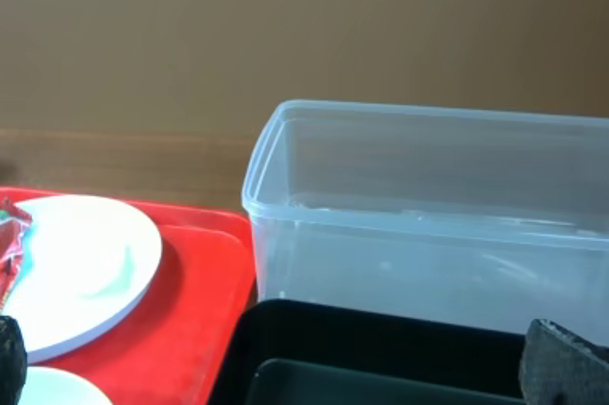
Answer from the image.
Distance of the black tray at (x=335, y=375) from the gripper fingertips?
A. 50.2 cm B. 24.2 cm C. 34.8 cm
B. 24.2 cm
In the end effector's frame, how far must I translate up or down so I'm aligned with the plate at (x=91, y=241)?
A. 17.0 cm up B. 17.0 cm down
B. 17.0 cm down
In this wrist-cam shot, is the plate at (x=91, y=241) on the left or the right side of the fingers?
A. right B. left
B. left
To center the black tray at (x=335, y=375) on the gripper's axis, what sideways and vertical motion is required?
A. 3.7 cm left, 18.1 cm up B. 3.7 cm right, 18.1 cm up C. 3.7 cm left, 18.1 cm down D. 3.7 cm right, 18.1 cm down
D. 3.7 cm right, 18.1 cm down
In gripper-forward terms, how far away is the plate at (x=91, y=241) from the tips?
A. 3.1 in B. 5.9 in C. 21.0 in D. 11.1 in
D. 11.1 in
